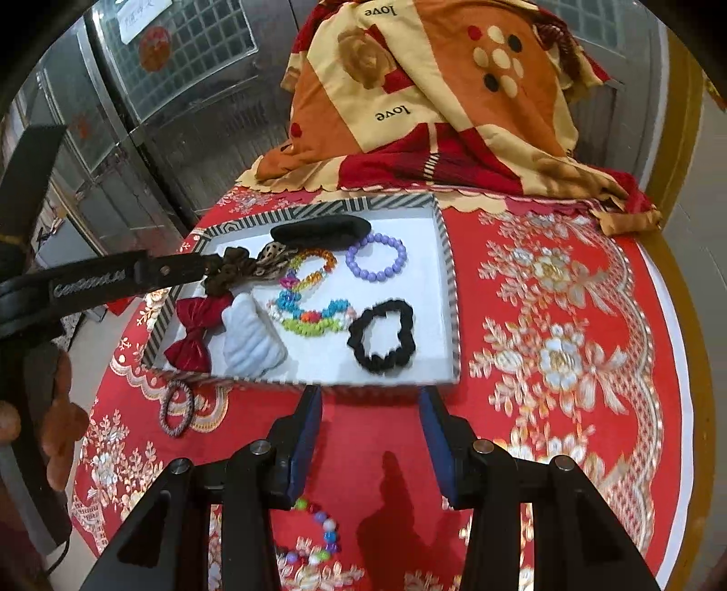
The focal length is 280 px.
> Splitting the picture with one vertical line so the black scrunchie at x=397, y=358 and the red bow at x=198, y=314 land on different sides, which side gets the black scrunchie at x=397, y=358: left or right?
right
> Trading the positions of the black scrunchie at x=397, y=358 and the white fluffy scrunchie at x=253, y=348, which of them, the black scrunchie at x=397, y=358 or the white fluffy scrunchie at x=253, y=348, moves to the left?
the black scrunchie
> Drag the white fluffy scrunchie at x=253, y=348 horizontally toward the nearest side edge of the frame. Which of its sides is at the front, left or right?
left
